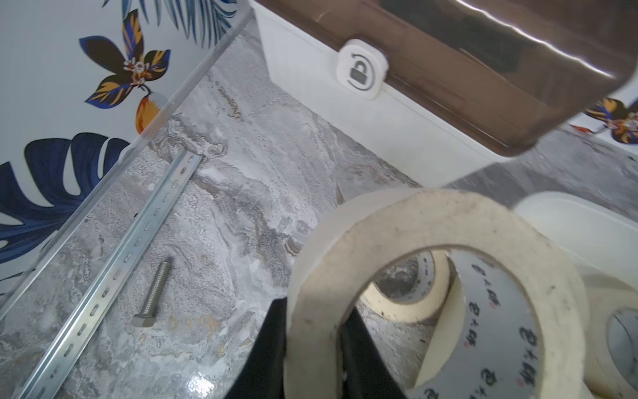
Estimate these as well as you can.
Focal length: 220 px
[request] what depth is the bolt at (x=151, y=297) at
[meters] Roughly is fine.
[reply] Maybe 0.26 m.
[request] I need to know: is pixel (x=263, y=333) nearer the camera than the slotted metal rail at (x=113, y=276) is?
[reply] yes
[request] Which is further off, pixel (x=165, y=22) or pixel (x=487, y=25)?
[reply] Pixel (x=165, y=22) is further.
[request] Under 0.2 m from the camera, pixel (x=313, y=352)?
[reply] yes
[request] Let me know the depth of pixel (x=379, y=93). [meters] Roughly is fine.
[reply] It's about 0.23 m away.
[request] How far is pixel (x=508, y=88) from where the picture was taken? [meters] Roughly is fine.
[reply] I'd estimate 0.17 m.
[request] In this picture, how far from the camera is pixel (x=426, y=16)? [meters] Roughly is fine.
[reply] Close to 0.17 m.
